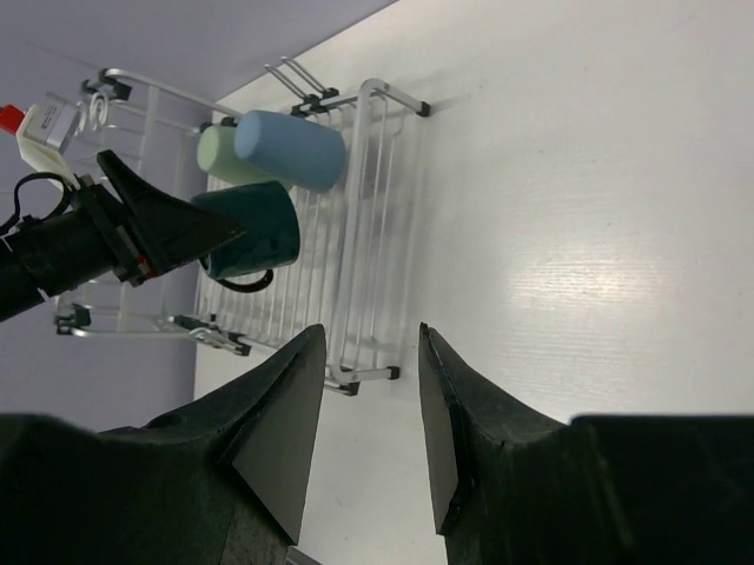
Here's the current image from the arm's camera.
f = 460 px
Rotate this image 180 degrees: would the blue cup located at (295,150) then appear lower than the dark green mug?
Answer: yes
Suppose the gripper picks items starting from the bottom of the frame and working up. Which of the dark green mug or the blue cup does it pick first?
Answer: the dark green mug
